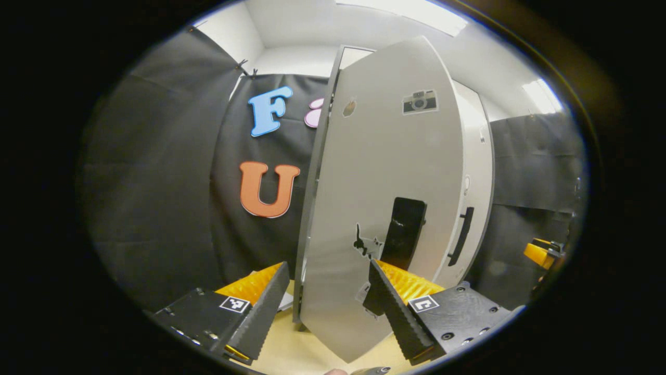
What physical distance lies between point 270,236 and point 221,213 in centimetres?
30.8

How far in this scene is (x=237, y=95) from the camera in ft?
2.345

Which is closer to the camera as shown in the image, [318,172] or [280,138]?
[318,172]

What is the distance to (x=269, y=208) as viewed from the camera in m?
0.815

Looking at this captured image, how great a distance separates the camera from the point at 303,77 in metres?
0.799

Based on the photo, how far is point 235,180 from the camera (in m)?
0.761

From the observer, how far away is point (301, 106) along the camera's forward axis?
2.655 feet

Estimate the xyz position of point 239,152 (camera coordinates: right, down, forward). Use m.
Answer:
(-0.492, -0.224, 0.757)

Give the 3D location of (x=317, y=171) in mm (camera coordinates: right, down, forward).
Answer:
(-31, -43, 334)

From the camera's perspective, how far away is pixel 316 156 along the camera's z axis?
0.334 metres

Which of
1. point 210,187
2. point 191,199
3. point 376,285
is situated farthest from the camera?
point 210,187

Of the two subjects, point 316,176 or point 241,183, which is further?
point 241,183

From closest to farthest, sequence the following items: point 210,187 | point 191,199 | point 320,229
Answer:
point 320,229, point 191,199, point 210,187

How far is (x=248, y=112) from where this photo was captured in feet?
2.464

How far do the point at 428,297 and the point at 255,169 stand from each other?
876 mm

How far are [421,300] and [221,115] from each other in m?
0.997

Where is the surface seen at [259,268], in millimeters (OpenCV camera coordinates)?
(-432, 526, 811)

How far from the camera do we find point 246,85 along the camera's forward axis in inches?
28.81

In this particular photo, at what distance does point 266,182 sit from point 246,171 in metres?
0.129

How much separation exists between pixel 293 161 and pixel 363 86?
635 mm

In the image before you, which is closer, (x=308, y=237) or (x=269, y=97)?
(x=308, y=237)

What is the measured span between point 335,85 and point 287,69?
0.824m

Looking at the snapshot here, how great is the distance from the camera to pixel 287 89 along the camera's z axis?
780mm
